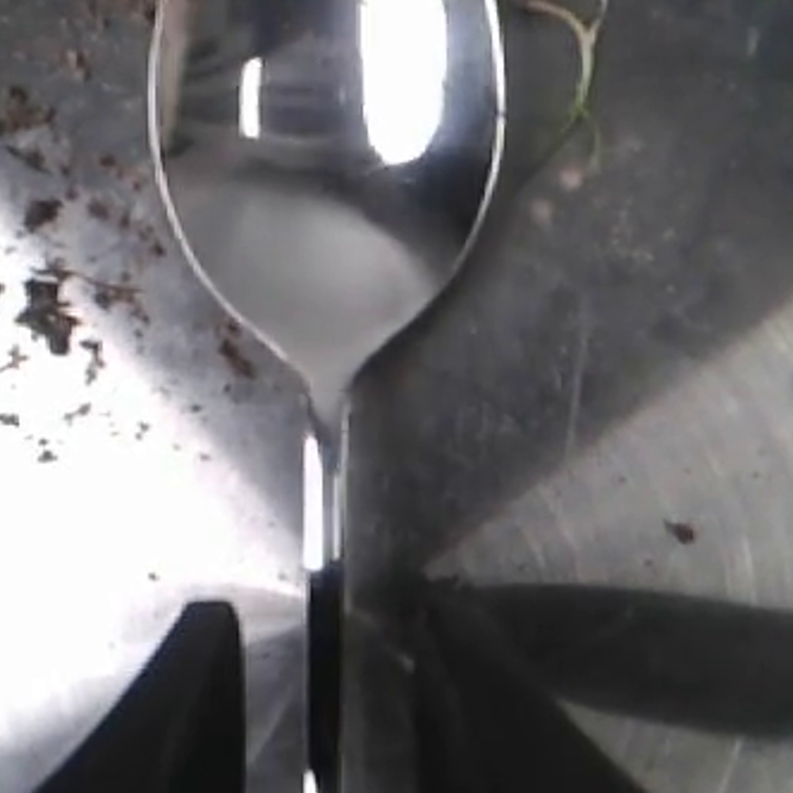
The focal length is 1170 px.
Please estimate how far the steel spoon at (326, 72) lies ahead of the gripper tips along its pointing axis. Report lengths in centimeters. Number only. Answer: 2.8
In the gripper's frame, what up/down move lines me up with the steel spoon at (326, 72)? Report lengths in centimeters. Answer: up 5.8
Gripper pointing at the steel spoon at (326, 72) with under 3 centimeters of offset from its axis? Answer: no
